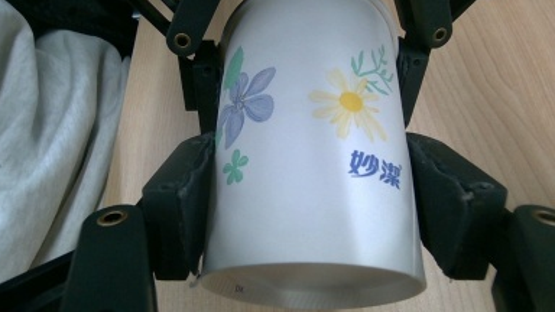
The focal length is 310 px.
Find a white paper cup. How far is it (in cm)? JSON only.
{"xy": [314, 236], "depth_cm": 6.1}
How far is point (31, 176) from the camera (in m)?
0.156
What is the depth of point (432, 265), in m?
0.155
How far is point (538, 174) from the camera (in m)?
0.173
